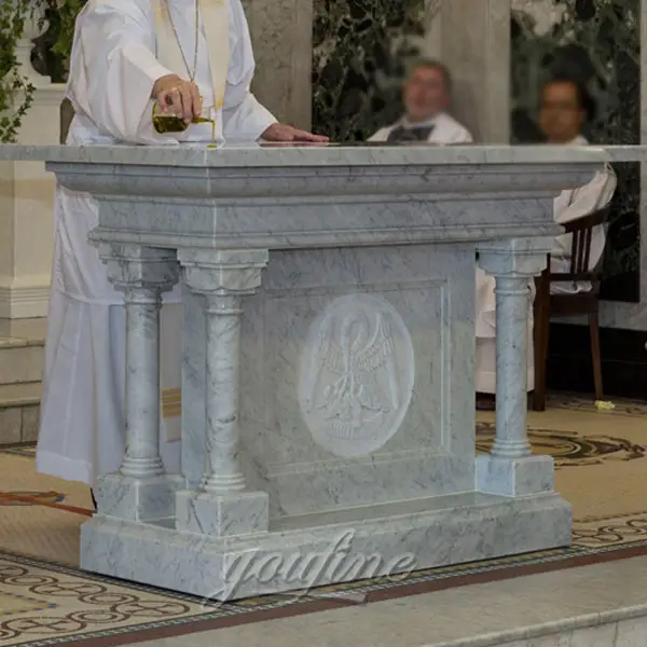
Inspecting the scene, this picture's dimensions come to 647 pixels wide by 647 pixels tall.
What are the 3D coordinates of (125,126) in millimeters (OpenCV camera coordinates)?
(-546, -543, 9582)

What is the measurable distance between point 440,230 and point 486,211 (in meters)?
0.26

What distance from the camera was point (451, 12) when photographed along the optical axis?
17698 mm

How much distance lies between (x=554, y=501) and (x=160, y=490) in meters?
1.38

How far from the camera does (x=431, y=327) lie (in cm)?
997

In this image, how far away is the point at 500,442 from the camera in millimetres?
10179

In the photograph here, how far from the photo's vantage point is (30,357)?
1456cm

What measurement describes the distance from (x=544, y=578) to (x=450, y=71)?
7.97 m

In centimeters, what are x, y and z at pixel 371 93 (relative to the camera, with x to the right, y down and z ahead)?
(26, -127, 1911)

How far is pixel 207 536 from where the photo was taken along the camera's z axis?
352 inches

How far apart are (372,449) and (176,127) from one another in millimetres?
1226

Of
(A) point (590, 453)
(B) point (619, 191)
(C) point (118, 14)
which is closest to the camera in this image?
(C) point (118, 14)

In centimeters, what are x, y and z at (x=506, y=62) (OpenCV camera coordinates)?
(91, -130, 1724)

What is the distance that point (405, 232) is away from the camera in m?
9.40

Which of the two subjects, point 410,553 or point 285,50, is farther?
point 285,50

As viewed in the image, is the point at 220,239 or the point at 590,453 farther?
the point at 590,453

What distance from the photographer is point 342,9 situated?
19079 mm

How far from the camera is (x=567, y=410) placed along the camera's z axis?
53.4 feet

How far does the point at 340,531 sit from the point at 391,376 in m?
0.71

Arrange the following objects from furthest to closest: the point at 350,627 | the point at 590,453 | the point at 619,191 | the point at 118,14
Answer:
the point at 619,191
the point at 590,453
the point at 118,14
the point at 350,627

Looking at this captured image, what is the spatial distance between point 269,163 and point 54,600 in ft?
4.29

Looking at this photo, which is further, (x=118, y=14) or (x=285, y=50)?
(x=285, y=50)

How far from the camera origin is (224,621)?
27.7 feet
